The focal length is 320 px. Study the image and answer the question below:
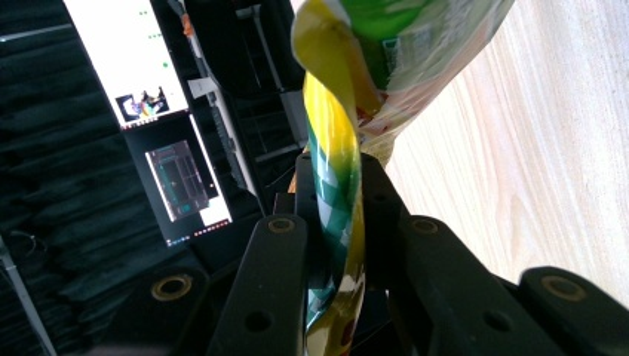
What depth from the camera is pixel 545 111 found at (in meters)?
0.228

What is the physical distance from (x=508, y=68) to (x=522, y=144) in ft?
0.198

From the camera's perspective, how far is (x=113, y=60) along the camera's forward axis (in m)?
1.542

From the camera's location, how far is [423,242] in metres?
0.071

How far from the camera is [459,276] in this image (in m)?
0.060

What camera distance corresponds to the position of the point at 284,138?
6.594ft

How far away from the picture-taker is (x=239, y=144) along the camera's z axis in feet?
4.593

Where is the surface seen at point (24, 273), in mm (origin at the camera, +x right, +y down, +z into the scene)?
(-1786, 588, 1970)

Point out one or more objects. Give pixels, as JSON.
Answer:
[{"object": "bag", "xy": [334, 149]}]

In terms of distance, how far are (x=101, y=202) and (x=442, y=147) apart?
224.7 centimetres

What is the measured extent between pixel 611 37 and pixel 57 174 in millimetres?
2490

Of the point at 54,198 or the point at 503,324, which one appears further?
the point at 54,198

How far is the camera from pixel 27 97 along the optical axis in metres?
1.889

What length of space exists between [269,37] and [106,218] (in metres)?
1.584

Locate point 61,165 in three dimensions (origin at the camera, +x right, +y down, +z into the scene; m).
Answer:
(-1.550, -0.079, 1.957)

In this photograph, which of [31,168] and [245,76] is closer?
[245,76]

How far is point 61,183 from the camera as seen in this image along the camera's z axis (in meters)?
1.966

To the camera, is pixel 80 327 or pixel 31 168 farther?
pixel 80 327
